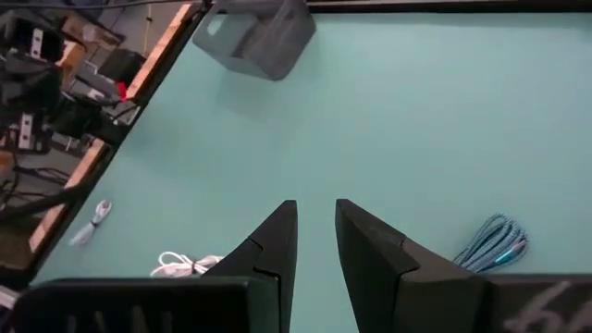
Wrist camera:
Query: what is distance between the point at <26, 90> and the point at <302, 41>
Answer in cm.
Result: 38 centimeters
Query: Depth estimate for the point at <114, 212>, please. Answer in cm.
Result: About 52 centimeters from the camera.
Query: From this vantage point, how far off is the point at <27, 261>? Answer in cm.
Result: The camera is 58 centimeters from the point at <27, 261>.
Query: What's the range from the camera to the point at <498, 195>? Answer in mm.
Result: Looks like 258 millimeters.
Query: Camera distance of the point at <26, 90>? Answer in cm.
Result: Approximately 38 centimeters.
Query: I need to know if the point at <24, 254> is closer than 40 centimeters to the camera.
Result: No
